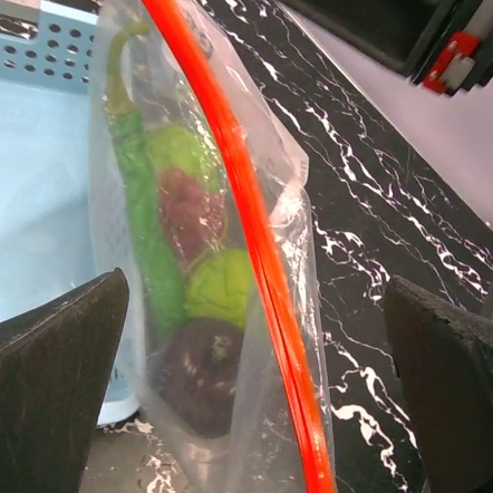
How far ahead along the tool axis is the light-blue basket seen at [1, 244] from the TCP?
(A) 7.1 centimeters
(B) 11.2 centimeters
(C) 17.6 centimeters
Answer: (B)
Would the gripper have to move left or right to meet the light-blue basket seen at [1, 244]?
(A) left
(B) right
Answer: (A)
